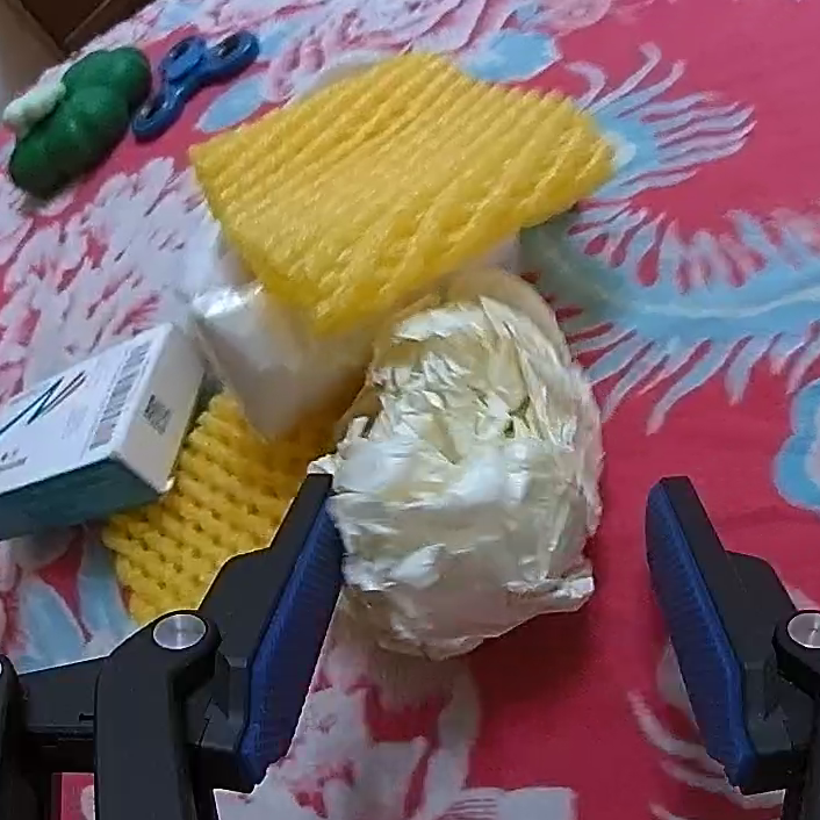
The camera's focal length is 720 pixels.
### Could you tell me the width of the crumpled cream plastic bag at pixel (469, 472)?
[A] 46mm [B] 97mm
A

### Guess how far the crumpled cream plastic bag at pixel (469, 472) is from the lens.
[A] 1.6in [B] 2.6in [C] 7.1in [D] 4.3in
D

